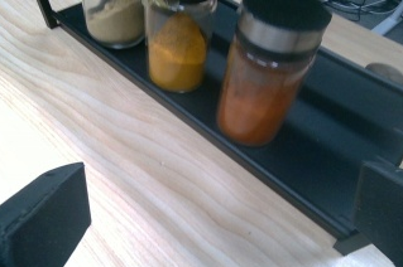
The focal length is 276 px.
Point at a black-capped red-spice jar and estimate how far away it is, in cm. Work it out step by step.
Position in the image: (266, 76)
Endpoints: (228, 59), (304, 78)
Apparent size = √((304 − 228)² + (78 − 59)²) = 78 px
Actual size ≈ 5.6 cm
Depth = focal length × actual size / apparent size = 276 × 5.6 / 78 = 19.8 cm
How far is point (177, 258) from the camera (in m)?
0.194
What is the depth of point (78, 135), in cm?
25.0
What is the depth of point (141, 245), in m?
0.197
